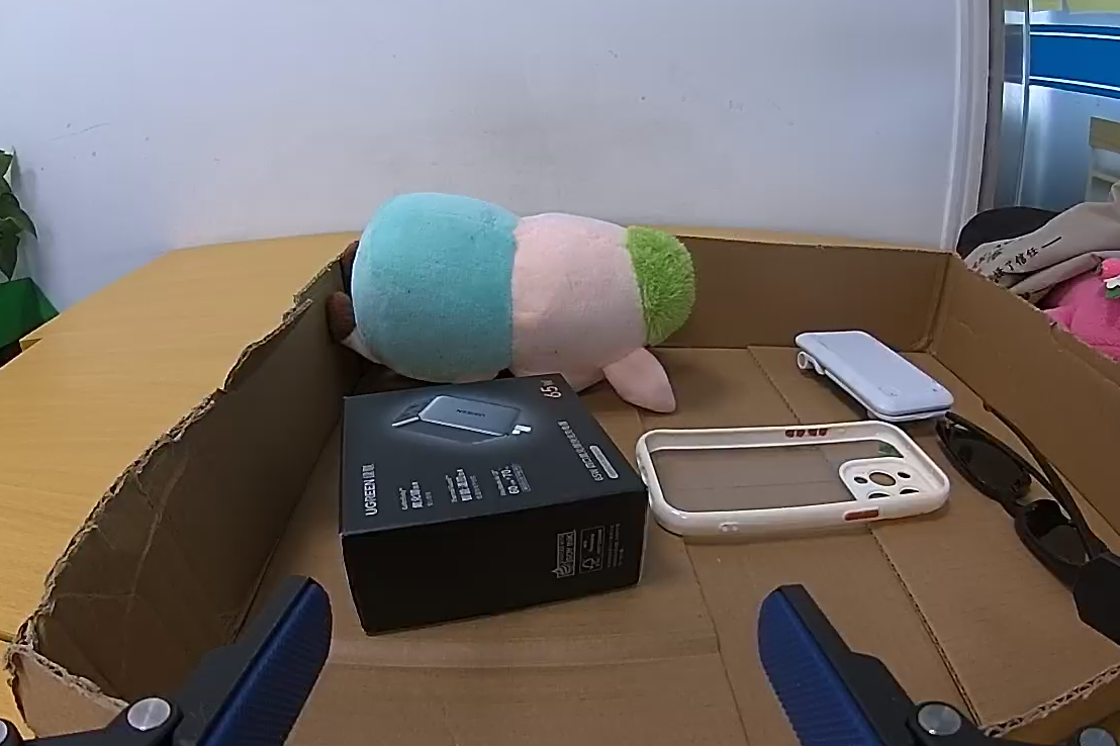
I'm curious, is the black charger box at x=485, y=497 wider than 0.06 metres? True or false?
true
Destination is the black charger box at x=485, y=497. Moving the soft toy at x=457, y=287 there: closer to the camera or farther from the camera?
closer
In the image, to move the soft toy to the black charger box at x=485, y=497, is the direction down or up?
down
